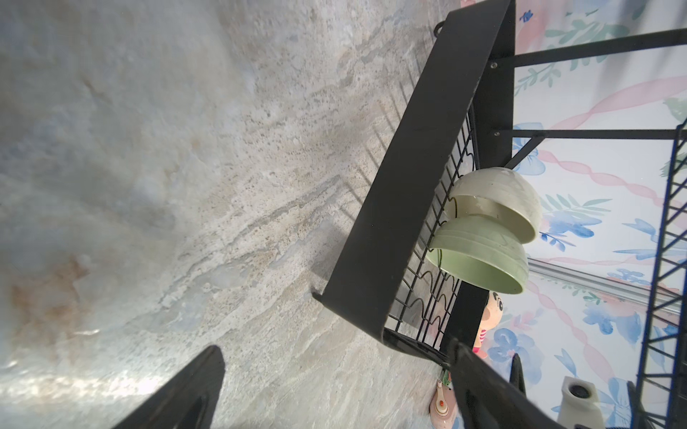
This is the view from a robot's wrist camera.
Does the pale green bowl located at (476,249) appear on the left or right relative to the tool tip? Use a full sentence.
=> To grasp the pale green bowl located at (476,249), the jaws have to slide right.
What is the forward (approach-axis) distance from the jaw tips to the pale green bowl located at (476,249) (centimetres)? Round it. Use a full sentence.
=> The forward offset of the pale green bowl located at (476,249) from the gripper's fingertips along the gripper's pointing direction is 15 centimetres.
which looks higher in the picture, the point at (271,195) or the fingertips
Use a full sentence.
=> The point at (271,195) is higher in the picture.
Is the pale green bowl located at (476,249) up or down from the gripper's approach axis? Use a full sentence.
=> To aim directly at the pale green bowl located at (476,249), the end effector must shift, in its own frame, down.
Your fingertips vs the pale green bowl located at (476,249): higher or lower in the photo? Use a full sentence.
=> In the photo, the fingertips appear lower than the pale green bowl located at (476,249).
